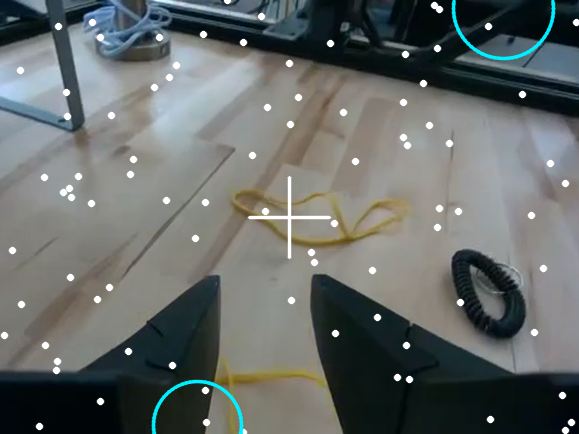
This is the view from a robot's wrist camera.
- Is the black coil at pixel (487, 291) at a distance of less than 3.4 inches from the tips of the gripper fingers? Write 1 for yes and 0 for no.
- 0
